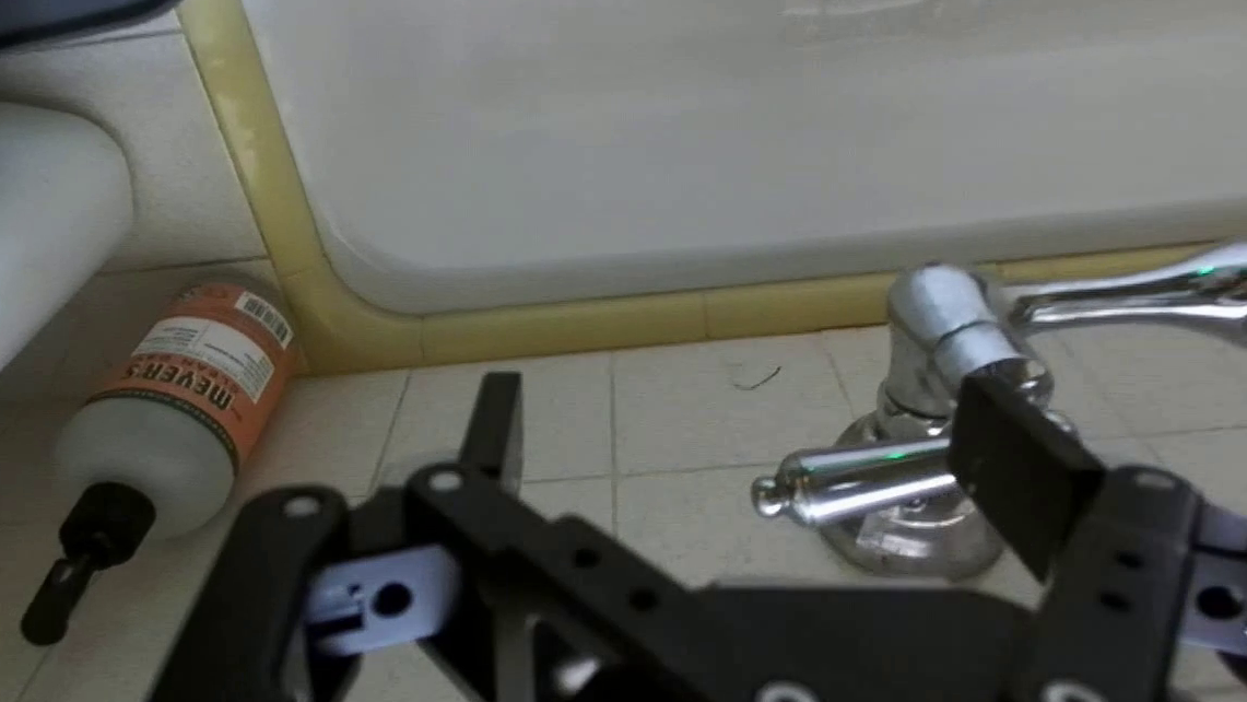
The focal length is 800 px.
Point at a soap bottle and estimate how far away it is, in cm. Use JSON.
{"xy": [155, 443], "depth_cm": 31.2}
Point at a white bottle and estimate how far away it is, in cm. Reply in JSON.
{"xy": [4, 211], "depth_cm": 29.7}
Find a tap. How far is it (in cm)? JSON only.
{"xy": [869, 490], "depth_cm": 20.6}
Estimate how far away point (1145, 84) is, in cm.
38.2
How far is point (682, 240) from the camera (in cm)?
42.0
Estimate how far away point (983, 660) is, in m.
0.084
